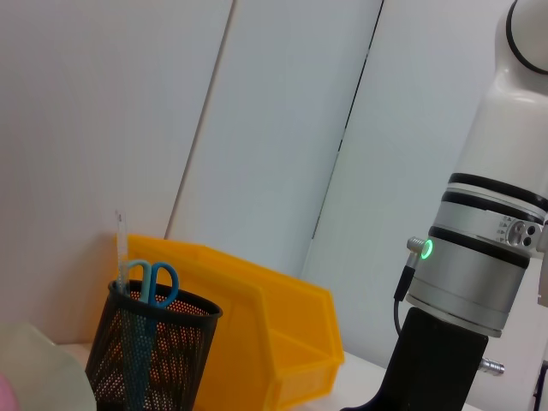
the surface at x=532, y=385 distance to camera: 750 mm
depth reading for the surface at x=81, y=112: 470 mm
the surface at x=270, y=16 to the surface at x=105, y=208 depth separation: 143 mm
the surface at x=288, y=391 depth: 442 mm
